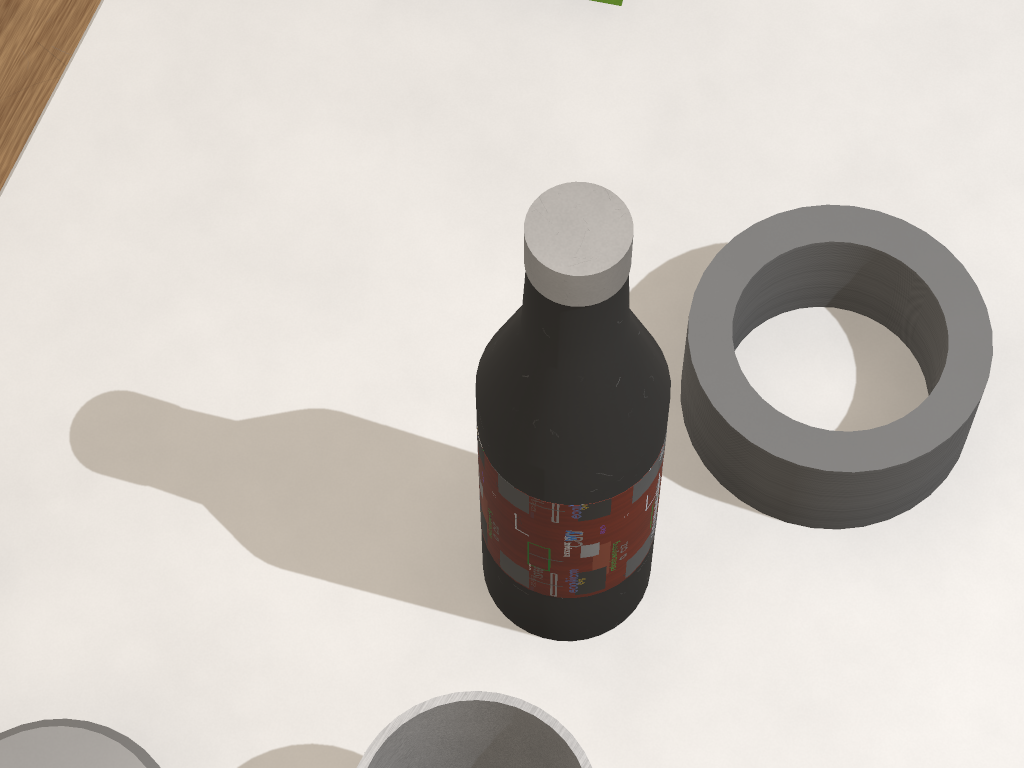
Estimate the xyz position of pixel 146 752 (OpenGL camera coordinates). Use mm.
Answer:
(-121, -122, -808)

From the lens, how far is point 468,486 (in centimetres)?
88.6

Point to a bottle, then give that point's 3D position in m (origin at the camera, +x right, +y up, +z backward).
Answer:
(571, 426), at (0.018, -0.013, -0.723)

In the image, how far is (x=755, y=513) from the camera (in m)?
0.881

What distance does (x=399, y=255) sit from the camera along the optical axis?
36.65 inches

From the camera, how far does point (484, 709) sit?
0.760 meters

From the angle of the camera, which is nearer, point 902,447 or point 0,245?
point 902,447

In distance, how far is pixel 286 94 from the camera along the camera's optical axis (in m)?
0.965

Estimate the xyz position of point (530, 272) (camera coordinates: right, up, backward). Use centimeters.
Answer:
(0.5, 3.1, -67.4)

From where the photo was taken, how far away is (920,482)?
861 mm

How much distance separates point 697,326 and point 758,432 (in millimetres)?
46

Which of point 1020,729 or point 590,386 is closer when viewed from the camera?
point 590,386

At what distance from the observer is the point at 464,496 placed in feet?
2.901

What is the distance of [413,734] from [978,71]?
1.242ft

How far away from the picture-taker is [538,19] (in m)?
0.981

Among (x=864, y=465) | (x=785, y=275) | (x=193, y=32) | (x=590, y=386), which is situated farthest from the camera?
(x=193, y=32)

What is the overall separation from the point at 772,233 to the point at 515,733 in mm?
218

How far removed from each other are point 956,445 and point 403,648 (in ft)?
0.679
